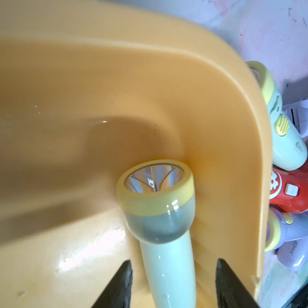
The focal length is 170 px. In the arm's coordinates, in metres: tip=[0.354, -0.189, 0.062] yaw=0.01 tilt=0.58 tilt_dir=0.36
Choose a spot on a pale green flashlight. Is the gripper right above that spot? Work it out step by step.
Pale green flashlight: at (168, 255)
Going straight down, the gripper lands at: (141, 217)
Gap right in the picture ≈ 0.004 m
Gap up in the picture ≈ -0.007 m
Picture right, in the arm's axes = (cos(yaw), sin(yaw)) = (cos(0.01), sin(0.01)) = (1.000, 0.010)
Picture up, in the arm's axes = (-sin(yaw), cos(yaw)) = (-0.010, 1.000)
Move = gap right × picture right + gap up × picture up = 0.004 × (1.000, 0.010) + (-0.007) × (-0.010, 1.000) = (0.004, -0.007) m
Goal = tip + move = (0.354, -0.189) + (0.004, -0.007) = (0.358, -0.196) m
Length of the move = √(0.004² + (-0.007)²) = 0.008 m
Lined up (within 0.02 m)? 0.008 < 0.02, so yes
